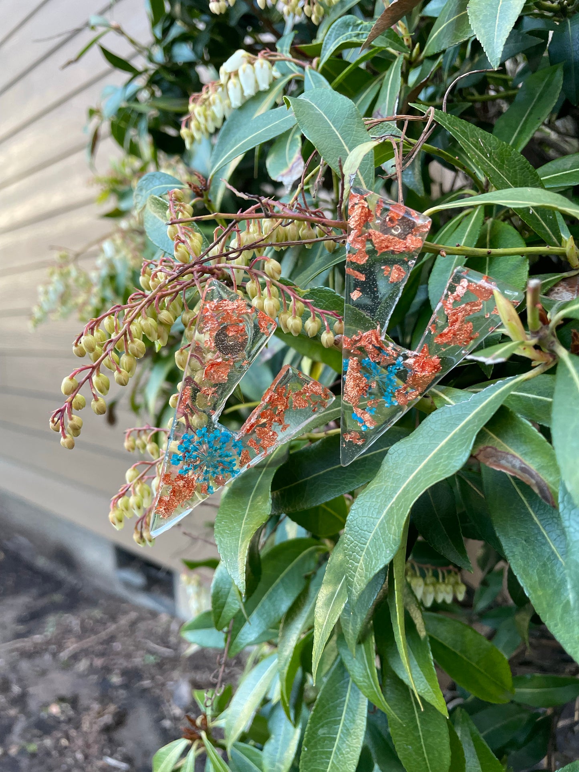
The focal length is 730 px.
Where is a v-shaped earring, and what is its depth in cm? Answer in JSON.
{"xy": [373, 309], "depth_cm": 16.5}
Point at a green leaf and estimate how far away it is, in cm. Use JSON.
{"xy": [411, 480], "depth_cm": 14.5}
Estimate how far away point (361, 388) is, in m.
0.168
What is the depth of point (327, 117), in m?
0.174
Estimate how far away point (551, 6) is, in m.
0.216
